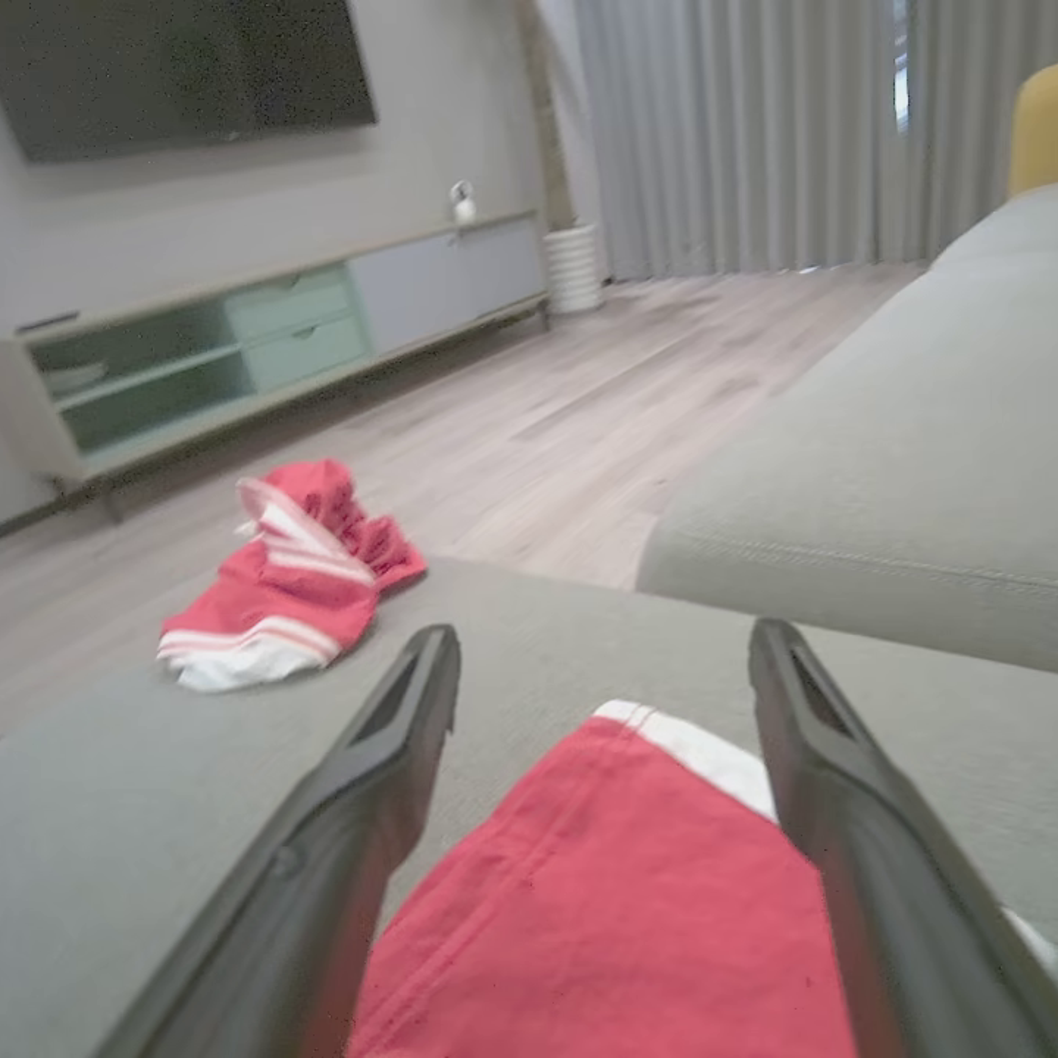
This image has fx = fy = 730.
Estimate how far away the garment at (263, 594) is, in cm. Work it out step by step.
Actual size: about 17.0 cm
Opposite edges: (178, 680), (356, 502)
Apparent size = sqrt((356 - 178)^2 + (680 - 502)^2) = 252 px
Distance = focal length * actual size / apparent size = 730 * 17.0 / 252 = 49.2 cm
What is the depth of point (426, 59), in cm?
284.2
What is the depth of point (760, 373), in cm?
214.4
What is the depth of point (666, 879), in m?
0.21
